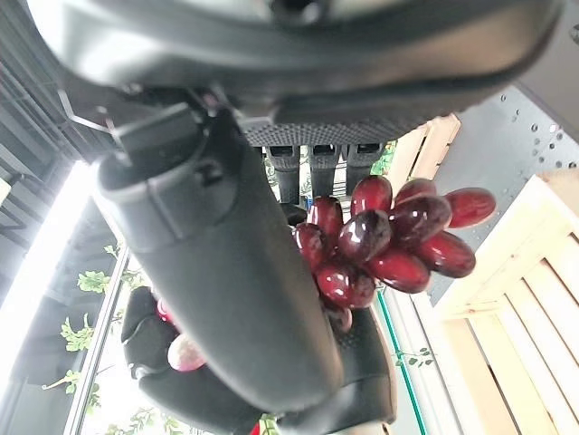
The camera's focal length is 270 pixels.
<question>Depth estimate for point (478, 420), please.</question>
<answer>around 50.2cm</answer>
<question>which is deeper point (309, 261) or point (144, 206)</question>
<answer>point (309, 261)</answer>
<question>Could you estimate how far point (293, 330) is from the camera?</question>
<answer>around 6.9cm</answer>
